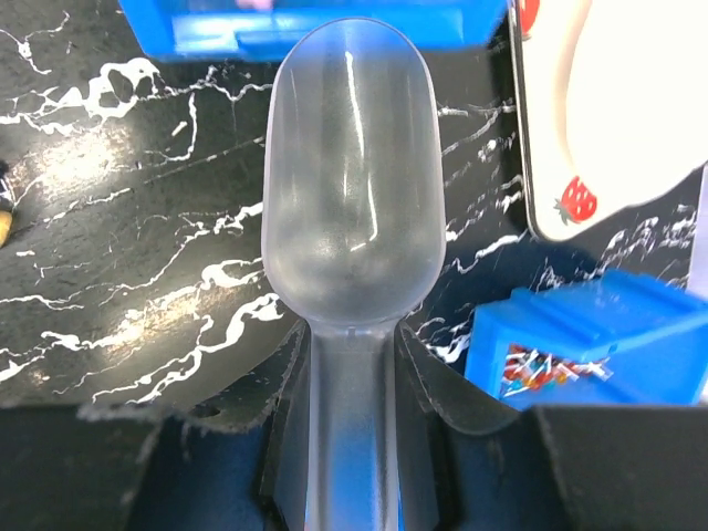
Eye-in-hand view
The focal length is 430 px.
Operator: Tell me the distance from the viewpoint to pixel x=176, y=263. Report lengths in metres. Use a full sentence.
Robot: The distance from the camera to pixel x=176, y=263 is 0.287 metres.
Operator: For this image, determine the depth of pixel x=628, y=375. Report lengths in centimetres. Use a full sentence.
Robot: Relative to the camera, pixel x=628, y=375 sits at a depth of 49.9 centimetres.
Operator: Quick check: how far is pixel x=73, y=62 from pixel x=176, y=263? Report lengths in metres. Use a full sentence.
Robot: The distance from pixel x=73, y=62 to pixel x=176, y=263 is 0.125 metres.
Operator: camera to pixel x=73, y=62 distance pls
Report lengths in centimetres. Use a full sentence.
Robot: From the lens, pixel x=73, y=62 is about 22.5 centimetres away.
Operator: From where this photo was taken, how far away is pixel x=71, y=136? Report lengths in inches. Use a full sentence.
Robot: Pixel x=71, y=136 lies at roughly 9.3 inches from the camera.
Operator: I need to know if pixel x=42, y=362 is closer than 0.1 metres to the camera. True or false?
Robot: false
